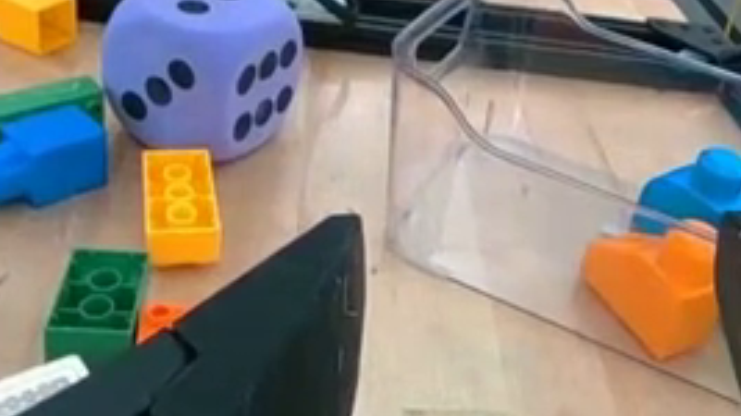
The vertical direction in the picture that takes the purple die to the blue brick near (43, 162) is down.
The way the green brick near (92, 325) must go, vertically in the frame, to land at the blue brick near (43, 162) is up.
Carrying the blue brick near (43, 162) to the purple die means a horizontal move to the right in the frame.
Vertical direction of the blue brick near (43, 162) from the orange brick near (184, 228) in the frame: up
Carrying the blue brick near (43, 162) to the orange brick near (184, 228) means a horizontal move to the right in the frame.
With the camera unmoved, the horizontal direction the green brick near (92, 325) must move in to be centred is right.
